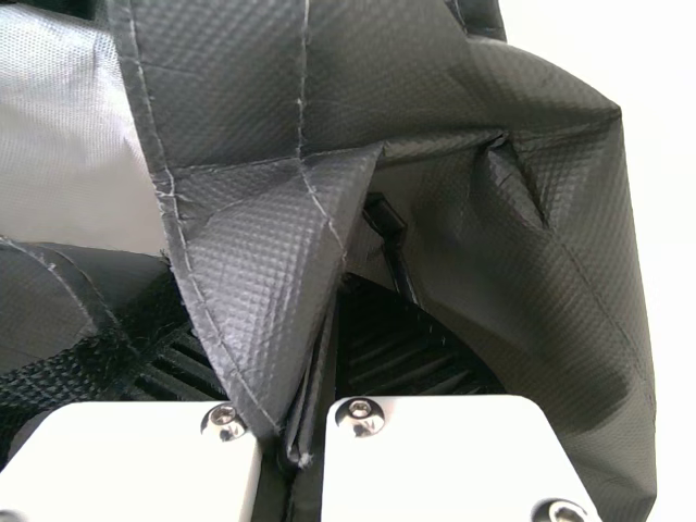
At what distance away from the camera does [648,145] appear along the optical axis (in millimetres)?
329

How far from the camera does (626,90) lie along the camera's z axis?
12.14 inches

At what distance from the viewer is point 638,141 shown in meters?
0.332

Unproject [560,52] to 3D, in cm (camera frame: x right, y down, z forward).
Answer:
(16.0, -15.7, 32.0)

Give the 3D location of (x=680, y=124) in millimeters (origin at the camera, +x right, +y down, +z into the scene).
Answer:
(236, -97, 301)

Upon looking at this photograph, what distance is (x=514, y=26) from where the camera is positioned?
0.327m

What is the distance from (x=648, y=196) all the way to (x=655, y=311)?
10.6 cm

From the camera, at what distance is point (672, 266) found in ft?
1.101

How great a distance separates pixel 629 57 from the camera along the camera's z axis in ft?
0.953

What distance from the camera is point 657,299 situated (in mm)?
326

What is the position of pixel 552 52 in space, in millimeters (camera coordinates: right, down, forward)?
(156, -159, 324)

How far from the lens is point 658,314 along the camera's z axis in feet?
1.050

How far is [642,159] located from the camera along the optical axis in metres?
0.337
